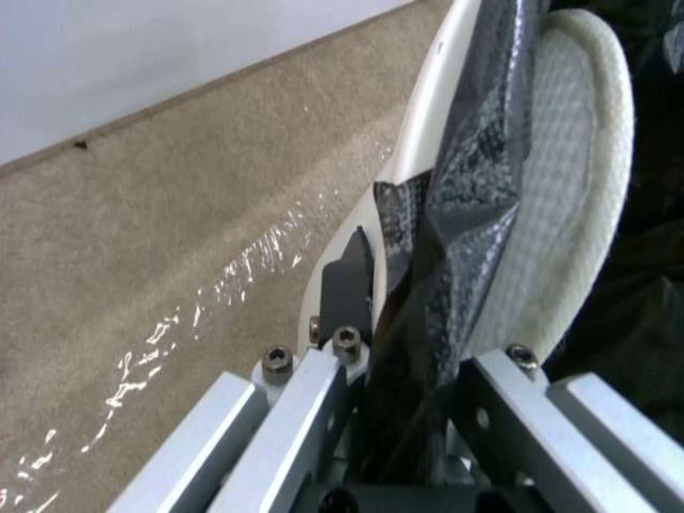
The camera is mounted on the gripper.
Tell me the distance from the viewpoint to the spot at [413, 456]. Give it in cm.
Estimated at 8.8 cm.

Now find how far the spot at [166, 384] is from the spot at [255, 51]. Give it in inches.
13.1 in or so.

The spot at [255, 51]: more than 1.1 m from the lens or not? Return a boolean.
false

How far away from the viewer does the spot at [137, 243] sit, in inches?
The depth is 14.0 in.

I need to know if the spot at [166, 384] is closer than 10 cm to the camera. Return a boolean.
false

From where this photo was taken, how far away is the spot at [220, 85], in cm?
46.6 cm from the camera.

